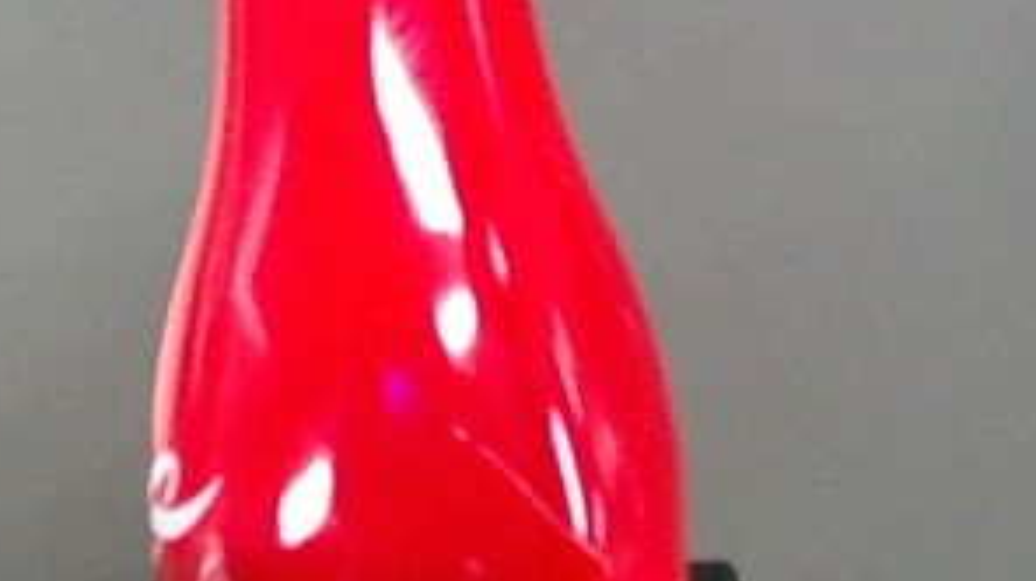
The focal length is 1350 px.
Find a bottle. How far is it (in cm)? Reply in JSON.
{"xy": [414, 491], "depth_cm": 10.5}
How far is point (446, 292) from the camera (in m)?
0.108
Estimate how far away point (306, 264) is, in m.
0.107
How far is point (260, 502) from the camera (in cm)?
10.8
